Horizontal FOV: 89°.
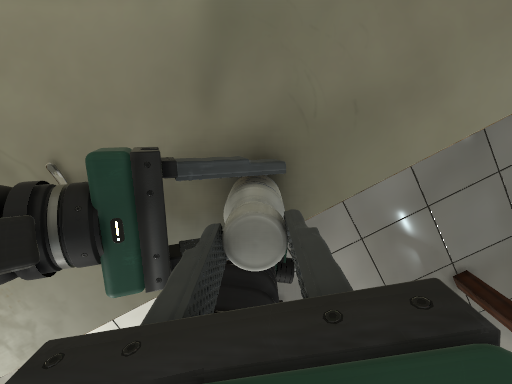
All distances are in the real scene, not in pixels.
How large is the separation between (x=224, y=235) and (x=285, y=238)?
0.039m

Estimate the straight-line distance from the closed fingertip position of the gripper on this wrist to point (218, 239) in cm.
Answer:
3.0

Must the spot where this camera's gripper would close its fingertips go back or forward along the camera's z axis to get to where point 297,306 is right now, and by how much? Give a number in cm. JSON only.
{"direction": "back", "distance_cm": 11.5}

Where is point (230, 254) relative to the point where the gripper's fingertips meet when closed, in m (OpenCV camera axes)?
(-0.016, 0.012, -0.014)

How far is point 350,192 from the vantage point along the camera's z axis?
27.9 centimetres

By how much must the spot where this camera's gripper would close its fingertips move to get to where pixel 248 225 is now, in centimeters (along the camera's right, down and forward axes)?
(-0.4, -0.7, -1.9)

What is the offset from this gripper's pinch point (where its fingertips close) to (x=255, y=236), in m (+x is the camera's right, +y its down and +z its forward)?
(0.000, 0.000, -0.017)

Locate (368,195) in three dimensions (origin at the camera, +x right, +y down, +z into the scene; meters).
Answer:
(0.482, 0.015, 1.123)

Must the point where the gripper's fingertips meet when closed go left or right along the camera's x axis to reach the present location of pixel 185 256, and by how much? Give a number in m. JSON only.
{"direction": "left", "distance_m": 0.037}

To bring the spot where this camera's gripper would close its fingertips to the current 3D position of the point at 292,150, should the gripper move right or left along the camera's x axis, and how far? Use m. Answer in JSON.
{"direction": "right", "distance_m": 0.038}

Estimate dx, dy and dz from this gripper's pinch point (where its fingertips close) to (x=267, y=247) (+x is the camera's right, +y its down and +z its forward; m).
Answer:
(0.008, 0.007, -0.015)

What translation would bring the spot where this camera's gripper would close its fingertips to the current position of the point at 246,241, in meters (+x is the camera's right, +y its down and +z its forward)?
(-0.006, 0.003, -0.016)

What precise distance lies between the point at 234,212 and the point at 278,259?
0.138 feet

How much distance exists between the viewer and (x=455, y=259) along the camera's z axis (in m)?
1.189

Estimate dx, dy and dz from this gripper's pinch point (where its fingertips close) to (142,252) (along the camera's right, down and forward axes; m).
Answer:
(-0.085, 0.017, 0.015)

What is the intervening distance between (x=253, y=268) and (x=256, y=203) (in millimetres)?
43

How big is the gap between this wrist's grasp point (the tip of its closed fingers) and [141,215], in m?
0.085

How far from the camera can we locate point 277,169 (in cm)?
23.6

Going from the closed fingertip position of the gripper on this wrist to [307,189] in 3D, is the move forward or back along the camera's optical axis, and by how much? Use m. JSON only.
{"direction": "forward", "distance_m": 0.095}

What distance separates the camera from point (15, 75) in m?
0.255
